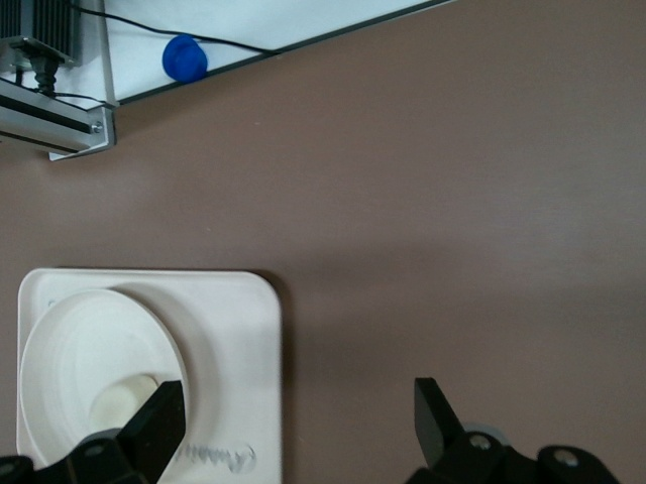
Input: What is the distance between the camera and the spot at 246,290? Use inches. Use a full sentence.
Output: Along the camera's viewing axis, the spot at 246,290 is 13.9 inches out.
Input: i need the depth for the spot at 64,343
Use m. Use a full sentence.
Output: The z-distance from the camera to the spot at 64,343 is 0.418 meters.
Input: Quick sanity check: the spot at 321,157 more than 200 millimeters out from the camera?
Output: yes
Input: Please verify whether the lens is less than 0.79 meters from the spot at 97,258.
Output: yes
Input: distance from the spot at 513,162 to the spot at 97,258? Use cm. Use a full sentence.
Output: The vector from the spot at 513,162 to the spot at 97,258 has a length of 40.7 centimeters.
